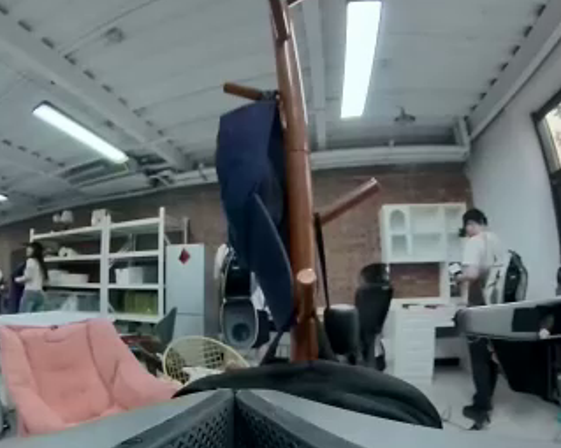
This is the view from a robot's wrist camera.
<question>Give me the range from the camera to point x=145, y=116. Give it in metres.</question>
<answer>Depth: 2.69 metres.</answer>
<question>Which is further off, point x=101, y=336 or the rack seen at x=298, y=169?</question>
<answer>Point x=101, y=336, it's more distant.</answer>
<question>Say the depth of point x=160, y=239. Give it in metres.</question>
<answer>Estimated at 2.98 metres.</answer>
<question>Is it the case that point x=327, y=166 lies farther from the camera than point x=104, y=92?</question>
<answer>yes</answer>
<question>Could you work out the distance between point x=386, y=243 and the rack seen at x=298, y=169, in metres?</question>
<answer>3.23 metres</answer>
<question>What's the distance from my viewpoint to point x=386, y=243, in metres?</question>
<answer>Looks like 3.27 metres.</answer>
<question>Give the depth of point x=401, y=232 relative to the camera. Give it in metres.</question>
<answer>Estimated at 3.29 metres.</answer>
